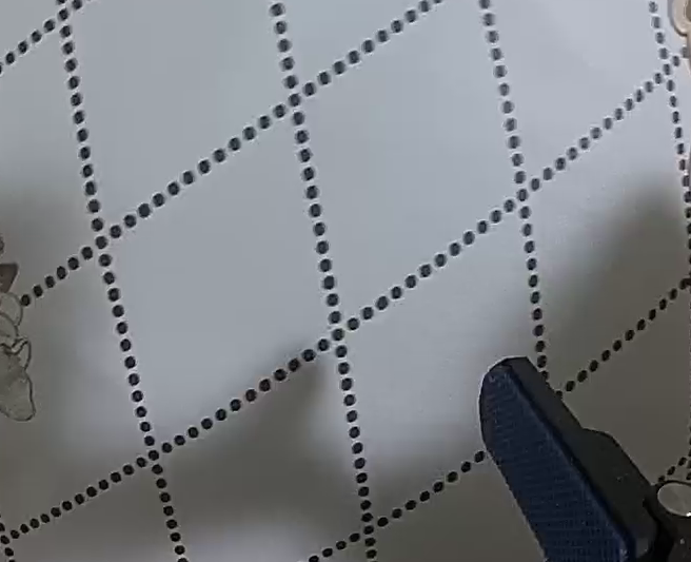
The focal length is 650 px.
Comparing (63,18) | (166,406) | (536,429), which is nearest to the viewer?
(536,429)

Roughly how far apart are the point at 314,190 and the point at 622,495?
11.0cm

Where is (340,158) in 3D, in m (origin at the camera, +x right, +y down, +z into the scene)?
(-0.001, -0.031, 0.164)

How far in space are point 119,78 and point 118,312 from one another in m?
0.062

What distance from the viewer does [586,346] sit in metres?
0.183

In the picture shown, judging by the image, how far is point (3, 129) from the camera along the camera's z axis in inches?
6.00

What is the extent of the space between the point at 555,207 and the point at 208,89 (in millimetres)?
100

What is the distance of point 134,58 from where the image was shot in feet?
0.503

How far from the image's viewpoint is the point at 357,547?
186mm

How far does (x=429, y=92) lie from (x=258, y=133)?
46 millimetres

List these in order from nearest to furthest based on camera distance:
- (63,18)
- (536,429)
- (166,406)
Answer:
(536,429) → (63,18) → (166,406)

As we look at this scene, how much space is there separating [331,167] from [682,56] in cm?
11.5

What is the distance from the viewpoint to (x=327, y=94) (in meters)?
0.161

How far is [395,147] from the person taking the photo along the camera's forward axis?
0.165 m

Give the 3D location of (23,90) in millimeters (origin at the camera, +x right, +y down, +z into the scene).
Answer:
(-85, -50, 151)

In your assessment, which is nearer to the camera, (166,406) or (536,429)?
(536,429)

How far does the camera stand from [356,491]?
0.597 ft

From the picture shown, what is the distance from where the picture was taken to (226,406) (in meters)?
0.173

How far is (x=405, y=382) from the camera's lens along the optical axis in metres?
0.177

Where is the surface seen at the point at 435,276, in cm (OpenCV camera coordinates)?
(2.4, -0.1, 17.3)

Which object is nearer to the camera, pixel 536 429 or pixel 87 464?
pixel 536 429

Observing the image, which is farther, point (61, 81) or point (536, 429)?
point (61, 81)

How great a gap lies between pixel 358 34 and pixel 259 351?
87 millimetres
